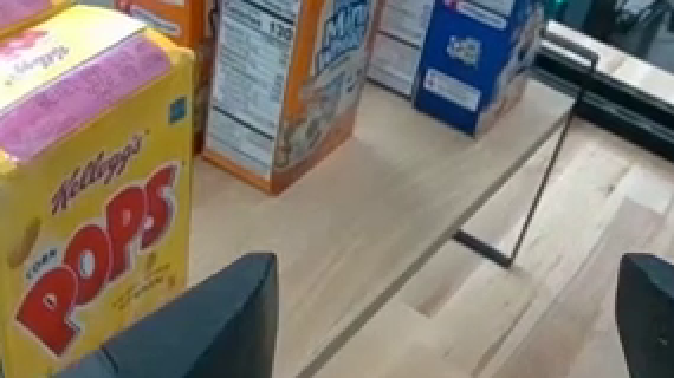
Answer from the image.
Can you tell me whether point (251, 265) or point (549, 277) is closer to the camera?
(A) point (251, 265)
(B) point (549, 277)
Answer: A
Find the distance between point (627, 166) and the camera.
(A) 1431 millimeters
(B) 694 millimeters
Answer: B
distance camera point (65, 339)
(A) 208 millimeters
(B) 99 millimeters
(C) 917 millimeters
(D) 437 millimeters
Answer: A
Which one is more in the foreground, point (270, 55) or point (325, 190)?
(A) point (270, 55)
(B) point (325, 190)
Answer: A
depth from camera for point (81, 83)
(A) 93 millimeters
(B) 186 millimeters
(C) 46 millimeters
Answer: B
